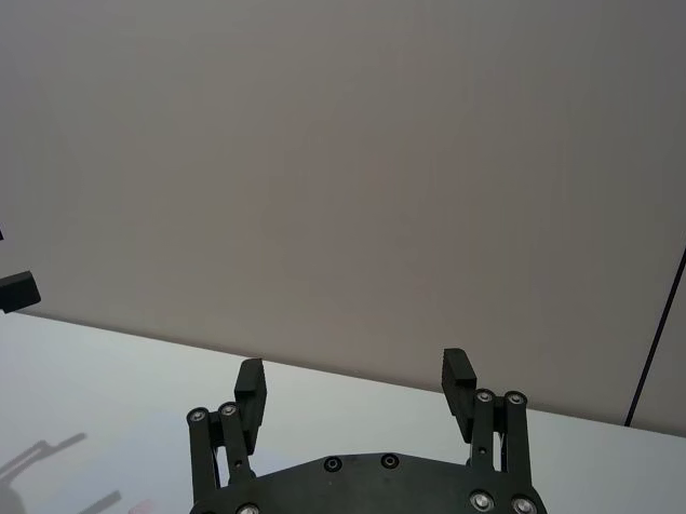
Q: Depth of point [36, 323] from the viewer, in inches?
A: Approx. 21.4 in.
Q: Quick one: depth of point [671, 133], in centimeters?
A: Approx. 33.9 cm.
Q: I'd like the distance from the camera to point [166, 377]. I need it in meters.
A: Approx. 0.469 m.
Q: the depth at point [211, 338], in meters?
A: Approx. 0.552 m.
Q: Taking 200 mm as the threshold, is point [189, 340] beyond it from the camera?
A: Yes.
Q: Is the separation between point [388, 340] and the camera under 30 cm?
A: No.
